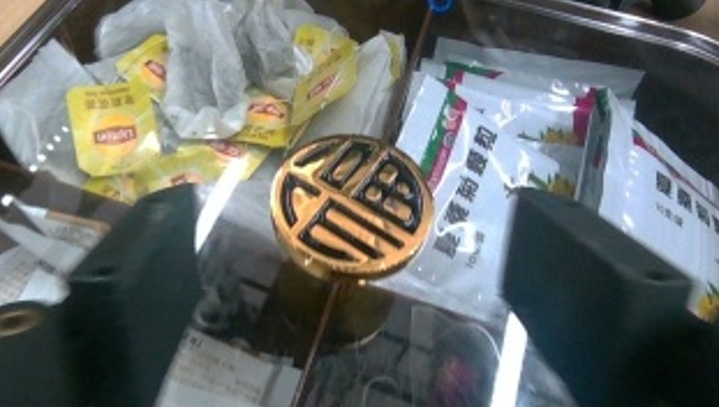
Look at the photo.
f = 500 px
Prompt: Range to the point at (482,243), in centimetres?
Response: around 15.1 centimetres

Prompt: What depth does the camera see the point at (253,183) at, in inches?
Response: around 6.1 inches

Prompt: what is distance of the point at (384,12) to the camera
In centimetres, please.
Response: around 20.8 centimetres

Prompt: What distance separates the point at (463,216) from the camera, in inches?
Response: around 5.9 inches

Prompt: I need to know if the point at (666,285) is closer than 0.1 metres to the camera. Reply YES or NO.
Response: YES

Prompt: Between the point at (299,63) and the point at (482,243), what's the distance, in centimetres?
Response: around 9.7 centimetres

